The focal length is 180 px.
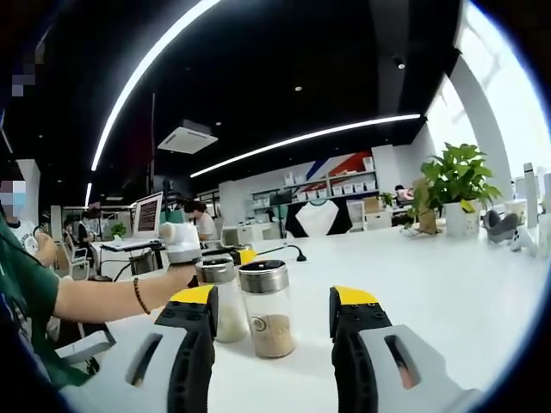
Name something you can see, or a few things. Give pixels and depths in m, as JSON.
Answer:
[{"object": "white-filled bottle", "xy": [230, 313], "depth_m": 0.209}]

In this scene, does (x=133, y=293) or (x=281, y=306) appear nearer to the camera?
(x=281, y=306)

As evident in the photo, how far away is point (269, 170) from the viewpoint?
19.046 feet

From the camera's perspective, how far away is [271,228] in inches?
167.04

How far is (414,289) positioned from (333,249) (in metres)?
0.49

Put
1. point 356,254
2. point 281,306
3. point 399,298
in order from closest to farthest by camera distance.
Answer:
point 281,306 → point 399,298 → point 356,254

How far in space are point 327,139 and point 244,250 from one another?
490.1 cm

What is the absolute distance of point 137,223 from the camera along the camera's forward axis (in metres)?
0.88

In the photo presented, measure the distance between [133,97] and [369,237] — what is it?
121.49 inches

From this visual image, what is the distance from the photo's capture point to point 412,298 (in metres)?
0.21

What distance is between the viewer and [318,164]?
527.7 centimetres

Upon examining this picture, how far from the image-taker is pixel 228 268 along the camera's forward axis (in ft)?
0.74

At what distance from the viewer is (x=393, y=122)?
3459mm

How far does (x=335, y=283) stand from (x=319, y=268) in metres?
0.14

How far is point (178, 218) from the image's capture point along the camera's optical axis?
74.59 inches

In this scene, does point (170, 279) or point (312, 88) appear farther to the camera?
point (312, 88)

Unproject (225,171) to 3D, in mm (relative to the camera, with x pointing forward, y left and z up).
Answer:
(5624, 1524, 1125)

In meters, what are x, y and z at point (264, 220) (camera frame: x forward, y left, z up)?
(5.624, 0.251, -0.428)
